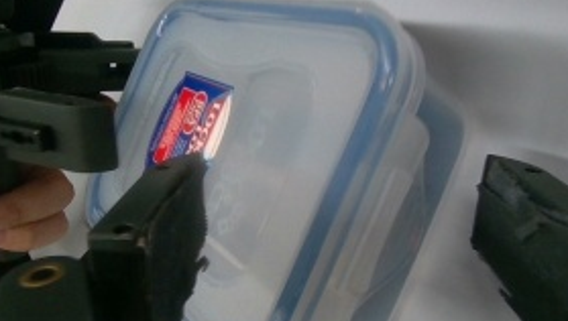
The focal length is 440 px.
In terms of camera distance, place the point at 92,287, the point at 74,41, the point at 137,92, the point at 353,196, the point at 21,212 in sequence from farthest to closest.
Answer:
the point at 74,41 > the point at 21,212 > the point at 137,92 > the point at 353,196 > the point at 92,287

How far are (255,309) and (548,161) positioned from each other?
3.16 inches

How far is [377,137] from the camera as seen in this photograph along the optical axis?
3.42 inches

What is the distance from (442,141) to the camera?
0.407 feet

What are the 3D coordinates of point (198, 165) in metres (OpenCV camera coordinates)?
(-0.020, 0.001, 0.104)

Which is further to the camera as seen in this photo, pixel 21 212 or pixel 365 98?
pixel 21 212

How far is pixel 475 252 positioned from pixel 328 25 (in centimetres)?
7.0

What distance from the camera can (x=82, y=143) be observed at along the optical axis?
0.465ft

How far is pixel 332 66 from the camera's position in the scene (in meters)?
0.10

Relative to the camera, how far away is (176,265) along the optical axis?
0.08 m

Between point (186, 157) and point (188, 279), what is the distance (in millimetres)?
28

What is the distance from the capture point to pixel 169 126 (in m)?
0.14

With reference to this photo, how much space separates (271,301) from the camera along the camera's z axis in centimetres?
9.2

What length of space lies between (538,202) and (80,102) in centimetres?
12.9

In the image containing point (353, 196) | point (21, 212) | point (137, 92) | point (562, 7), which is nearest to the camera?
point (353, 196)

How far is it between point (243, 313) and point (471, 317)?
0.06m

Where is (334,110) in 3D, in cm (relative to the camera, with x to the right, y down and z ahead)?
(1.1, -1.1, 9.4)

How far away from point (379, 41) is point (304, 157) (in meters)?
0.03

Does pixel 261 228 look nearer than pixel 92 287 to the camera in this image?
No

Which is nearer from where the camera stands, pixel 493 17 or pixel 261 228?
pixel 261 228

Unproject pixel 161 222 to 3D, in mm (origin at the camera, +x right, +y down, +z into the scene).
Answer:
(-20, 10, 73)

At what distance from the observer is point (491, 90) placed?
124 mm

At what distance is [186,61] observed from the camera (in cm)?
14.7
